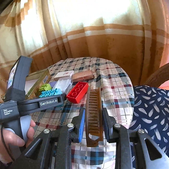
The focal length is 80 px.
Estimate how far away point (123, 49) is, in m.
0.414
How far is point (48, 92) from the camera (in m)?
0.195
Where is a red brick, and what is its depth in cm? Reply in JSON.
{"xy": [77, 93], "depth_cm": 20.2}
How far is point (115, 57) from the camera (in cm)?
44.6
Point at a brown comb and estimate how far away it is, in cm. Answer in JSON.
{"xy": [94, 113], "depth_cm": 11.0}
